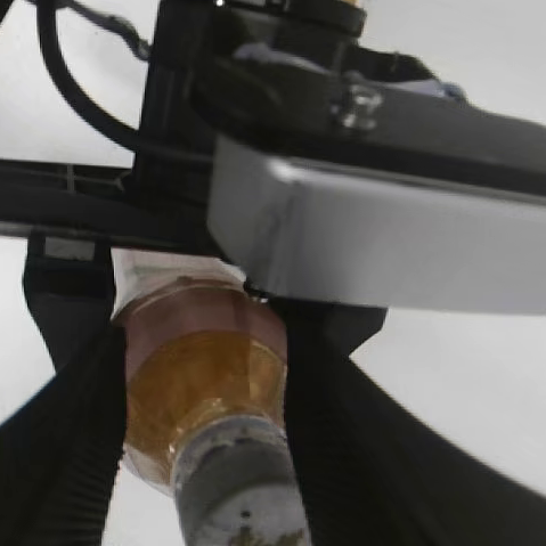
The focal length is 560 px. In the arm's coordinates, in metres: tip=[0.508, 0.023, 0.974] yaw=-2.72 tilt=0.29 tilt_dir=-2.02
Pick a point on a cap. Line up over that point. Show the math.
Cap: at (242, 505)
Going straight down, the gripper lands at: (184, 321)
Offset right in the picture ≈ 0.001 m
Offset up in the picture ≈ -0.018 m
Picture right, in the arm's axes = (cos(yaw), sin(yaw)) = (cos(-2.72), sin(-2.72)) = (-0.912, -0.409)
Picture up, in the arm's axes = (-sin(yaw), cos(yaw)) = (0.409, -0.912)
Move = offset right × picture right + offset up × picture up = 0.001 × (-0.912, -0.409) + (-0.018) × (0.409, -0.912) = (-0.008, 0.016) m
Target = tip + move = (0.508, 0.023) + (-0.008, 0.016) = (0.500, 0.039) m
Length of the move = √((-0.008)² + 0.016²) = 0.018 m
Lined up already (within 0.02 m)? 0.018 < 0.02, so yes
